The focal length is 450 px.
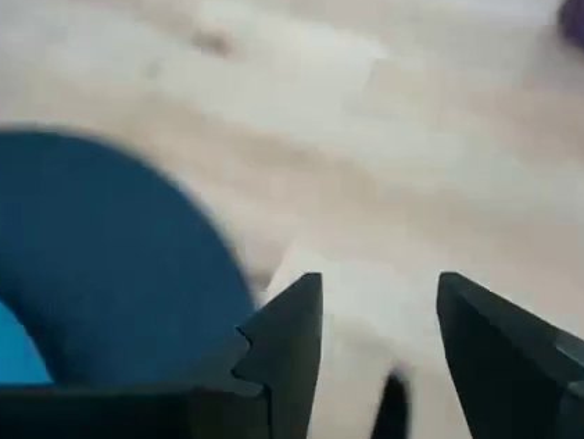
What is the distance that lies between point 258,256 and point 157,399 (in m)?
0.226

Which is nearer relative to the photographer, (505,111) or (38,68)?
(505,111)

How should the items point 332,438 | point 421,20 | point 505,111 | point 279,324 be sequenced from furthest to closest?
point 421,20, point 505,111, point 332,438, point 279,324

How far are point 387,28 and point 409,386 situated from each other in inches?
8.87

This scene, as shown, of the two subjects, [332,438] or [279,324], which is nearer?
[279,324]

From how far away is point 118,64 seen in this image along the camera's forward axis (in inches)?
12.75

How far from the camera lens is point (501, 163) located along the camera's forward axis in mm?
252

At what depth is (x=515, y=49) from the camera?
10.78 inches

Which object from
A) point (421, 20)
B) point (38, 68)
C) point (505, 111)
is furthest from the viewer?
point (38, 68)

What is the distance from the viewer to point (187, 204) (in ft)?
0.910

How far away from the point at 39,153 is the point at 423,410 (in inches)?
11.13

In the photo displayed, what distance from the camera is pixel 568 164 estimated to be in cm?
24.4

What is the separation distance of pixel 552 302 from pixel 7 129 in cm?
35.6

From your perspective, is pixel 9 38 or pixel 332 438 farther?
pixel 9 38

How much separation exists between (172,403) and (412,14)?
316mm

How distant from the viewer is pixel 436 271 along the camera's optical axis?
24.0cm

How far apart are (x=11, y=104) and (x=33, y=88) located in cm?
1.9

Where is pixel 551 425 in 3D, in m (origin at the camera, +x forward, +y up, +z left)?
(0.057, -0.028, -0.035)

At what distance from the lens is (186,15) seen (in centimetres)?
32.8

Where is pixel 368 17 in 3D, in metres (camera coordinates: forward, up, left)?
(0.301, 0.138, -0.053)

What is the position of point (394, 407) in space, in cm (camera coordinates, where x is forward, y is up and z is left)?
(22.3, -9.4, -5.2)

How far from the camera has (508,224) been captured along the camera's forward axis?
0.240m

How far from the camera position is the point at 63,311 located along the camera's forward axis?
27.0cm
